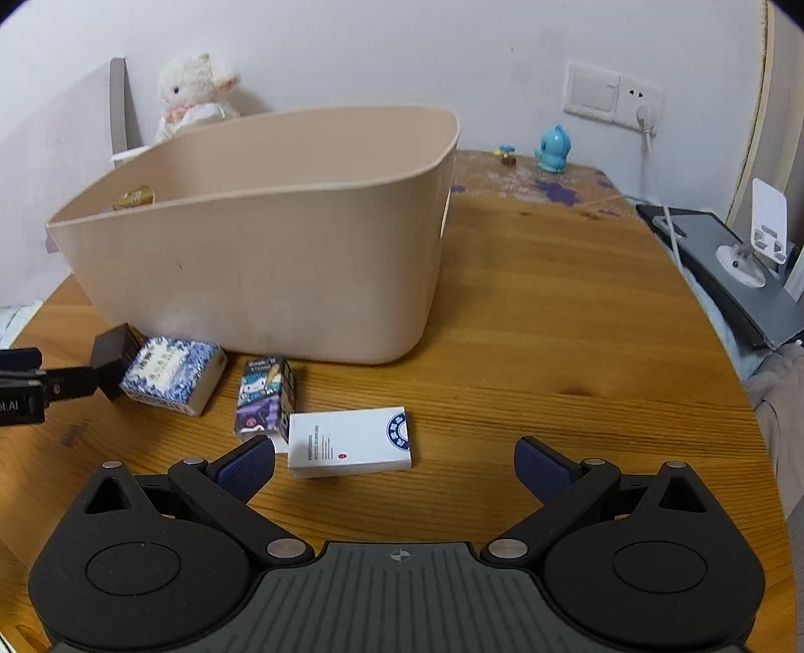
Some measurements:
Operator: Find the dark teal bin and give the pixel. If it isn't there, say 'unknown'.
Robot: unknown
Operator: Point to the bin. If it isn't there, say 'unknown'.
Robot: x=277, y=251
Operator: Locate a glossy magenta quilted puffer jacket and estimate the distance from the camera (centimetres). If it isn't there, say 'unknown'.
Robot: unknown
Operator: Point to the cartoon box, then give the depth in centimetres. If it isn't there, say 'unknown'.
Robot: x=264, y=397, 18.2cm
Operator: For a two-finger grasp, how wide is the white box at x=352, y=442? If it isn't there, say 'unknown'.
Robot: 3.2cm
